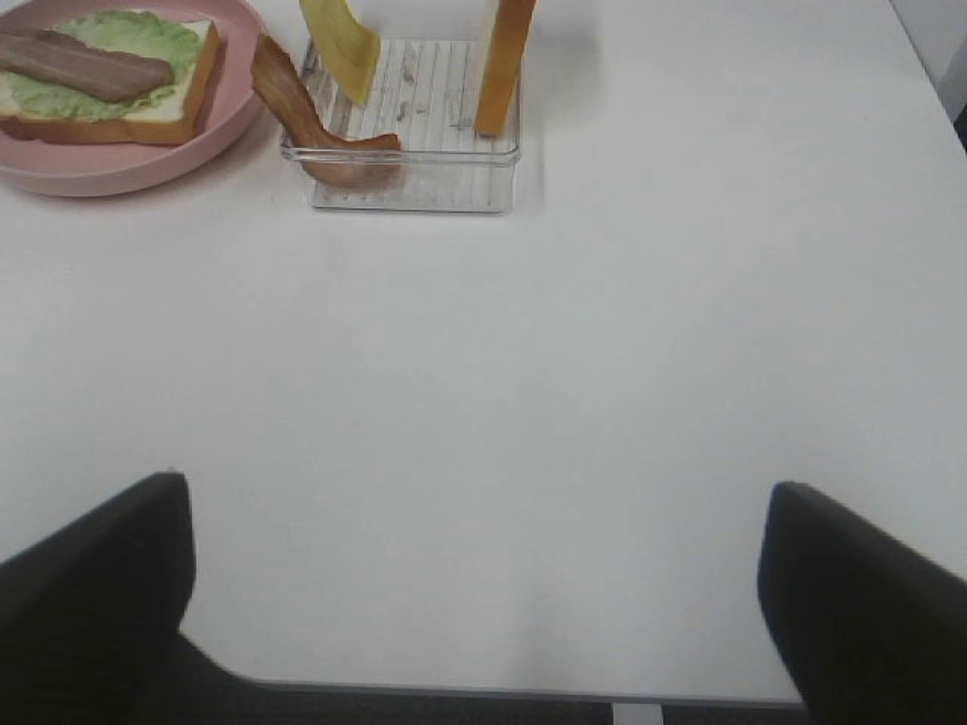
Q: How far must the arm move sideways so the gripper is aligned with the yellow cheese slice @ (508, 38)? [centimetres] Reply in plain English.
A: 2.1 cm right.
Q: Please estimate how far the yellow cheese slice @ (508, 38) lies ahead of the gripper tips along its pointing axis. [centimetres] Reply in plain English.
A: 35.1 cm more.
